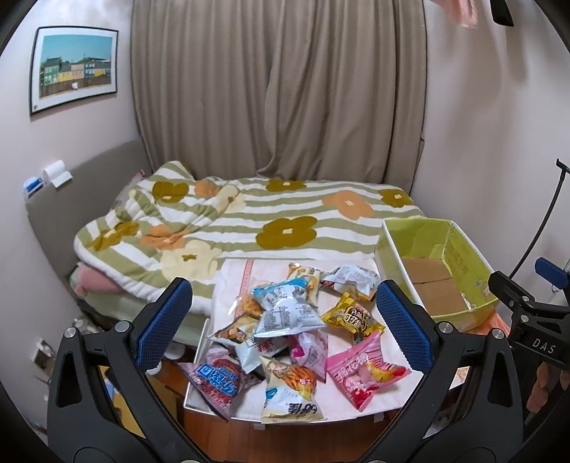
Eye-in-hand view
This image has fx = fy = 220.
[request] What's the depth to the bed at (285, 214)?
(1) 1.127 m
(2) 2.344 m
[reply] 1
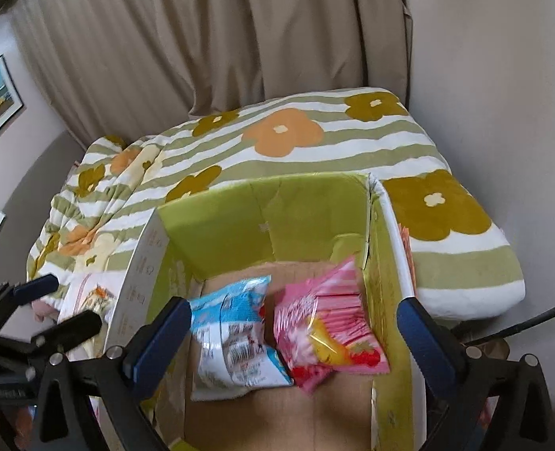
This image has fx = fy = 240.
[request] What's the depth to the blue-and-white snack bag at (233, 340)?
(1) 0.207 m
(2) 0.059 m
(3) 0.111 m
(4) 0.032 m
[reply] 1
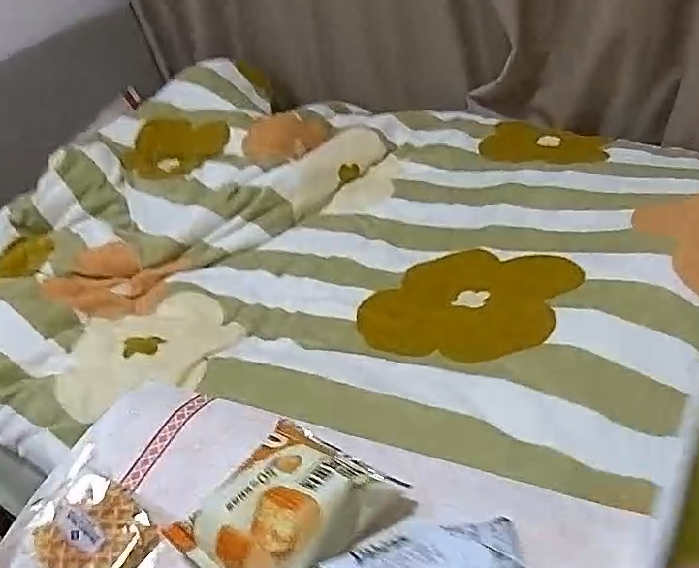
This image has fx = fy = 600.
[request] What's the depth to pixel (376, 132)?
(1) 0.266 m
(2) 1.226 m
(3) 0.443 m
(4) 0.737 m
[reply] 2
